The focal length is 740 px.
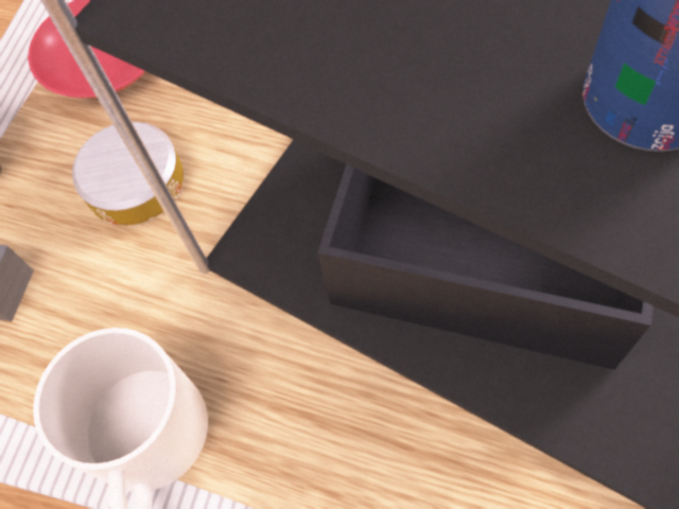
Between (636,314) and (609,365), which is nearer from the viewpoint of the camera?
(636,314)

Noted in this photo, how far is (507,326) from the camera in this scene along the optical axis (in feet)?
1.643

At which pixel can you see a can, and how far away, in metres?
(121, 178), 0.592 metres

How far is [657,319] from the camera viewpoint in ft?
1.742

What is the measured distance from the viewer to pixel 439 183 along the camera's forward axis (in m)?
0.295

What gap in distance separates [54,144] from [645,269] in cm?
53.9

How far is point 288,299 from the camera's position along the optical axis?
0.562m

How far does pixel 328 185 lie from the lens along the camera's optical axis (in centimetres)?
60.4

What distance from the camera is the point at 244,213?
0.598 meters

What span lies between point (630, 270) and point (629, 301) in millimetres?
233

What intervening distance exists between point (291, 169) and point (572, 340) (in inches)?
10.32

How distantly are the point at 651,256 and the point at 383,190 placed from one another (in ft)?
1.095

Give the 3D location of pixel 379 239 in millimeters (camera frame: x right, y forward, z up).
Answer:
(31, 575, 12)

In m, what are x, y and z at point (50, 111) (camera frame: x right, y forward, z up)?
(-0.262, 0.674, 0.129)

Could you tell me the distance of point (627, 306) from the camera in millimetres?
491

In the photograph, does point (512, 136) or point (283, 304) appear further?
point (283, 304)

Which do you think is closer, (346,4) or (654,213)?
(654,213)

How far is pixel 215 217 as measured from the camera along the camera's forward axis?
2.000 feet
